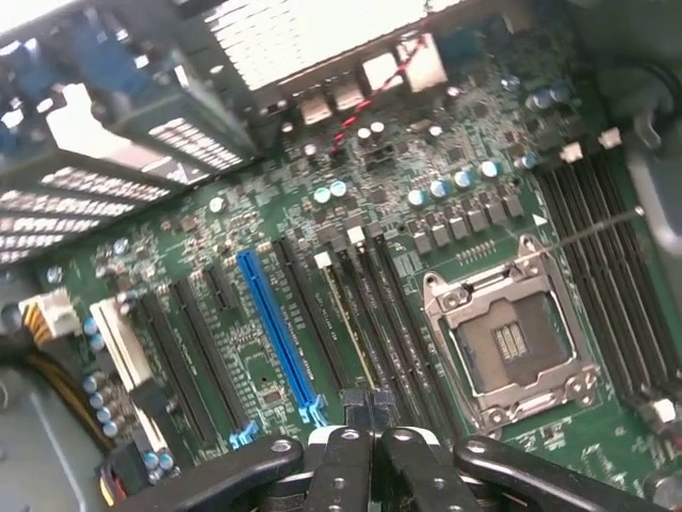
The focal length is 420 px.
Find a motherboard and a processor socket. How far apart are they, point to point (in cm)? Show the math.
Motherboard: pixel (451, 258), depth: about 22.9 cm
Processor socket: pixel (509, 336), depth: about 23.1 cm
Offset across the image: about 5.4 cm
Depth offset = 23.1 - 22.9 = 0.2 cm
Straight-line distance = sqrt(offset across the image^2 + depth offset^2) = sqrt(5.4^2 + 0.2^2) = 5.4 cm
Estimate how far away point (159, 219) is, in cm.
23.1
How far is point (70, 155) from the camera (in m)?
0.129
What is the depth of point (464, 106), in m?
0.224
